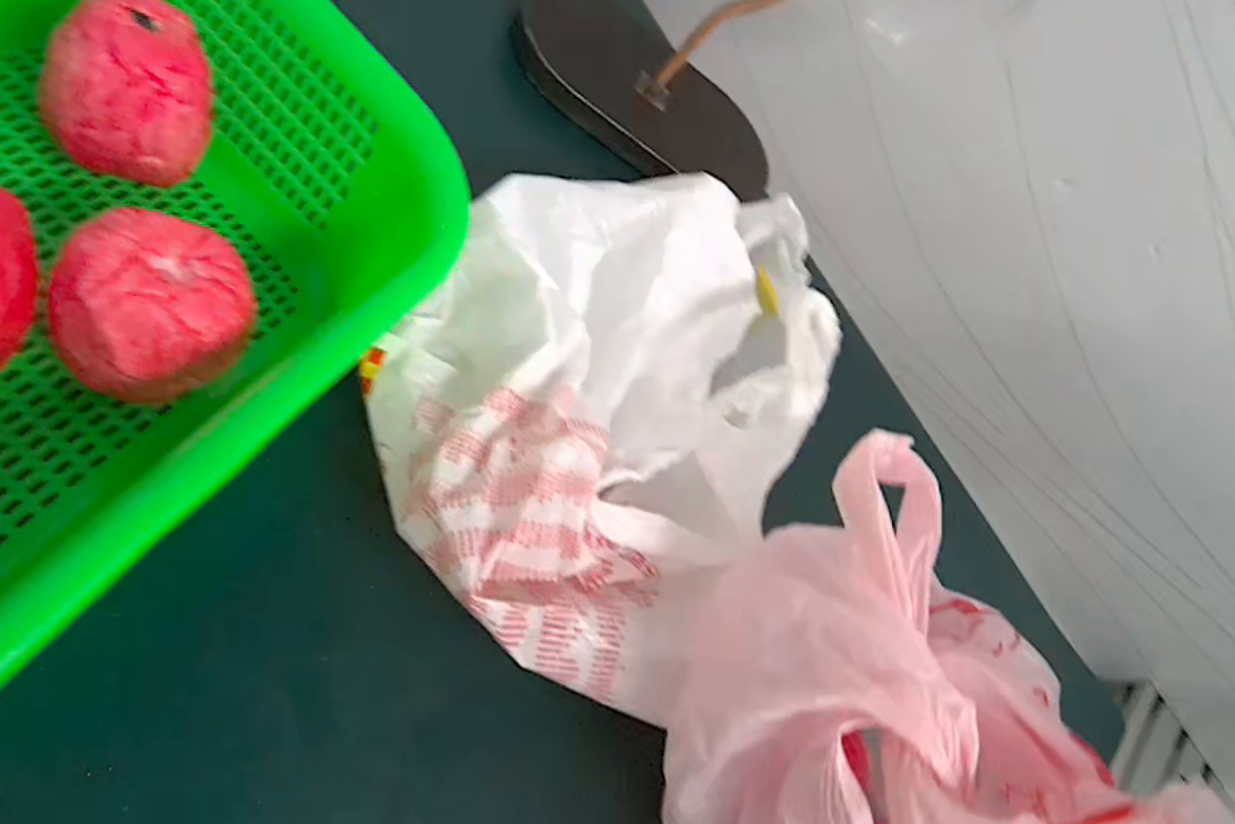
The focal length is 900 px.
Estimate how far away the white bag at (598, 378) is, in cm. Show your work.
Real span ≈ 22.8 cm
Edges: (479, 617), (700, 175)
Span in the image = √((700 − 479)² + (617 − 175)²) = 494 px
Distance from the camera = focal length × real span / span in the image = 900 × 22.8 / 494 = 41.5 cm
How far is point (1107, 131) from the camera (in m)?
0.601
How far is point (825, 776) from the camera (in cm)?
31.8
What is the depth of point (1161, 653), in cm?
69.6
